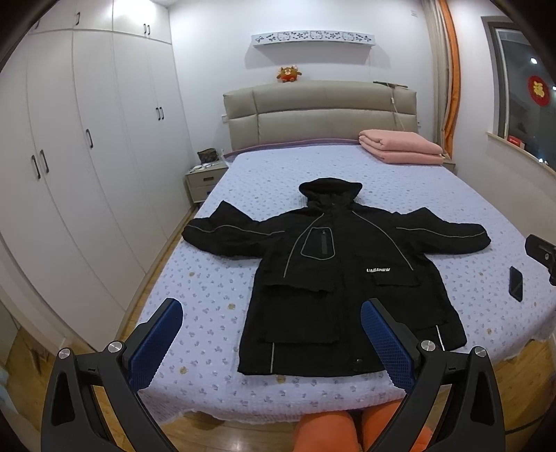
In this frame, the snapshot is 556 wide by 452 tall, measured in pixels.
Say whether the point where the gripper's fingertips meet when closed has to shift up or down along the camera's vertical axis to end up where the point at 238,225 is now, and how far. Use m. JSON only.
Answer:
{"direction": "up", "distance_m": 0.070}

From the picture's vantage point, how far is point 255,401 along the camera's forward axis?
33.8 centimetres

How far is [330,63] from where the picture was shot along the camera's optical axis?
1.566m

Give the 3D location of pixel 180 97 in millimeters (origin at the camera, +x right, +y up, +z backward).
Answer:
(-971, 1419, -1725)

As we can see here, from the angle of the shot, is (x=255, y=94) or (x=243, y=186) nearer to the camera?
(x=243, y=186)

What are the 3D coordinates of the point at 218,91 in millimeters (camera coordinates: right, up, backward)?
(-567, 1457, -1760)

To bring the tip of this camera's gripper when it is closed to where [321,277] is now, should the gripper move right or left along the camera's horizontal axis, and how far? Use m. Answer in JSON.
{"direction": "right", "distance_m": 0.123}

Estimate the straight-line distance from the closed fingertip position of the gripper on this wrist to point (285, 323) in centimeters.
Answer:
33.9

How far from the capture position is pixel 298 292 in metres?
0.510

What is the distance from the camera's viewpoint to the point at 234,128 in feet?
5.832

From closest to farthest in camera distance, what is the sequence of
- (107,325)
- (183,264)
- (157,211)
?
(183,264)
(107,325)
(157,211)

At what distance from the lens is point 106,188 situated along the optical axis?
986 millimetres

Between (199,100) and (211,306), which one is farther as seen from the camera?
(199,100)

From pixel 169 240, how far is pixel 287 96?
5.414 ft

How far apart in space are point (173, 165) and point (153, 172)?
0.320m

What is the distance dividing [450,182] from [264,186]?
1234 mm

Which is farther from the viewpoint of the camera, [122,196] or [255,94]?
[255,94]

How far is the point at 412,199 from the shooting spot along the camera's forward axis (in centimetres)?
89.6

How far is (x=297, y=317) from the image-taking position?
0.445m

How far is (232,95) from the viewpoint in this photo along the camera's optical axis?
63.88 inches

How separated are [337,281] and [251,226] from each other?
384 millimetres

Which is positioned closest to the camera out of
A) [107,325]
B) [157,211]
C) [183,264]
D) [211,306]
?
[211,306]

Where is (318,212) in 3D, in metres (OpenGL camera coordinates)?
(0.171, 0.088, -0.827)

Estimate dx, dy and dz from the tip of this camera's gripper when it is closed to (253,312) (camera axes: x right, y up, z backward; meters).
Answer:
(-0.048, -0.144, -0.343)

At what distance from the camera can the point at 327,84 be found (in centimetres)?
156.7

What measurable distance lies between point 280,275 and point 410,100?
2.187 meters

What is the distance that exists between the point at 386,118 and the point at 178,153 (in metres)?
2.054
